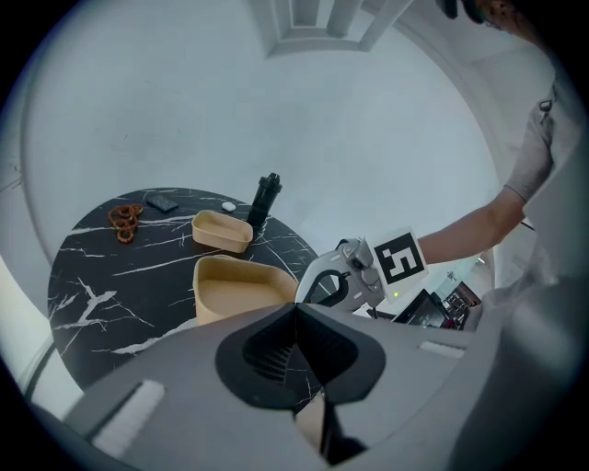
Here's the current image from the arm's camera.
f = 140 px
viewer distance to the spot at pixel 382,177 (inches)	31.3
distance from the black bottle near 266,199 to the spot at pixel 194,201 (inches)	11.5
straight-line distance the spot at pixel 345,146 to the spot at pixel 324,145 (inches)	5.2
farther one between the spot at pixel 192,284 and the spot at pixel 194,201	spot at pixel 194,201
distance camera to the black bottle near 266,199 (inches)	19.9
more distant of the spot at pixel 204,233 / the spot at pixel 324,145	spot at pixel 324,145
